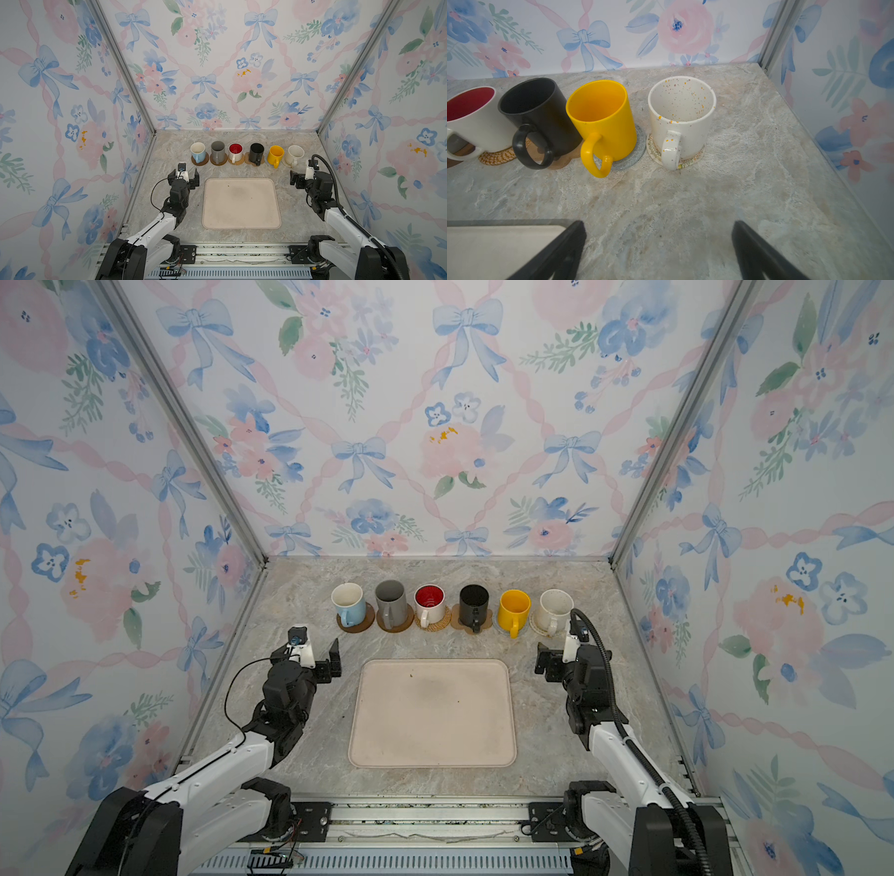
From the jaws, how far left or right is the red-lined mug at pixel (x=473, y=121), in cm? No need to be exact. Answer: 28 centimetres left
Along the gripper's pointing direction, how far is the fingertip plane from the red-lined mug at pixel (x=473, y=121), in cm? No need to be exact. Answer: 17 centimetres
